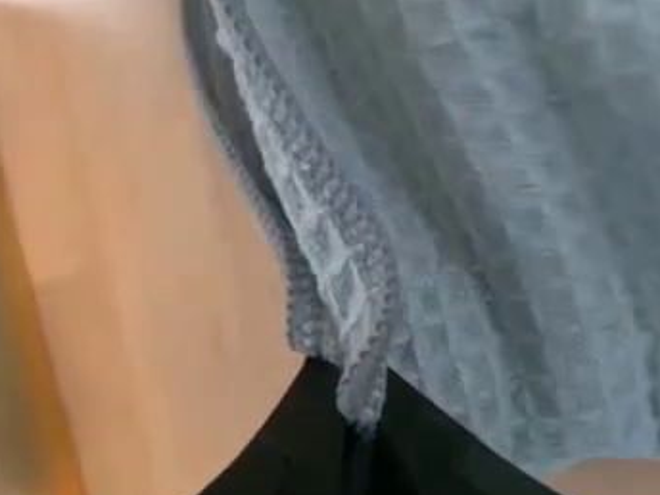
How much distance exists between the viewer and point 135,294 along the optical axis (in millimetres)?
181

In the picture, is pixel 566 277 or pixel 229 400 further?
pixel 229 400

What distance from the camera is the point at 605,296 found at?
0.116m

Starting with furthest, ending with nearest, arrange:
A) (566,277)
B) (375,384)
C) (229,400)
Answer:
(229,400) → (566,277) → (375,384)

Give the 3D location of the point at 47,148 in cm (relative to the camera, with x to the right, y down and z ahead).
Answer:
(-9.3, -3.2, 20.1)

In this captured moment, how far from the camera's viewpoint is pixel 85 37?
0.629 ft

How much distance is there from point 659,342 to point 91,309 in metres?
0.154

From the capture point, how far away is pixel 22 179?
20.8 centimetres

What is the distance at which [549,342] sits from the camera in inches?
4.71

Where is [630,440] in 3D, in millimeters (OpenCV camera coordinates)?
(56, 36, 118)

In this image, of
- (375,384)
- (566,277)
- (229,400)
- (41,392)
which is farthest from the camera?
(41,392)

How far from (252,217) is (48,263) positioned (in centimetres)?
8.4

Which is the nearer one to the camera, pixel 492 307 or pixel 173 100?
pixel 492 307

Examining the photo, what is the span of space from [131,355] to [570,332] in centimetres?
12.3

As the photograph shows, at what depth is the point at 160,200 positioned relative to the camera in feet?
0.579

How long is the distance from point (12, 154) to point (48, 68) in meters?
0.033

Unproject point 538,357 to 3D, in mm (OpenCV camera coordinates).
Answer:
(40, 21, 121)

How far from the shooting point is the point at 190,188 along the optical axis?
17.1 centimetres

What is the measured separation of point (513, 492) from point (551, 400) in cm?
6.6

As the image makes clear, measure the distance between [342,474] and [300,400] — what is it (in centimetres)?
1.7

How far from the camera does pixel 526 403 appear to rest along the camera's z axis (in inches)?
4.84

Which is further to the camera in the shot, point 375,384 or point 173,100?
point 173,100

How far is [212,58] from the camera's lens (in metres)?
0.166
